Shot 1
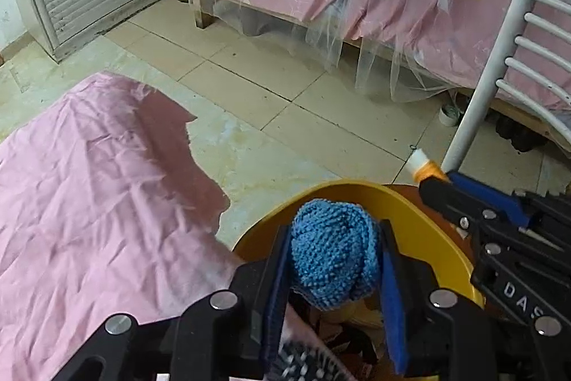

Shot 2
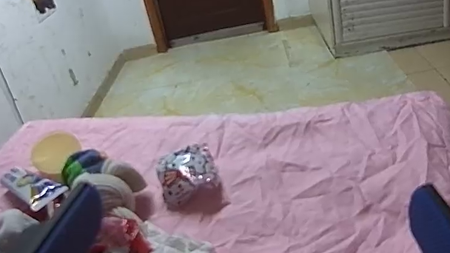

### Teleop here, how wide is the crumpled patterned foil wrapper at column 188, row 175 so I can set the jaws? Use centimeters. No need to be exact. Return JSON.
{"answer_cm": 5}

